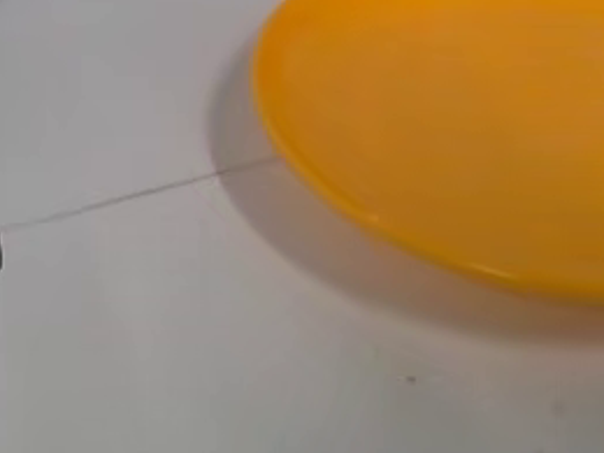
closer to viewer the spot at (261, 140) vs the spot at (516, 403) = spot at (516, 403)
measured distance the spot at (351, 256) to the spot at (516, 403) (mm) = 62
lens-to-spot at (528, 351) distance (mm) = 232
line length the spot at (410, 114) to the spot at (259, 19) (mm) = 96
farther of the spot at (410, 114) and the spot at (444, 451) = spot at (410, 114)
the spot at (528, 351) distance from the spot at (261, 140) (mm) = 113
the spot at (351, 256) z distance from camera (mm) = 258
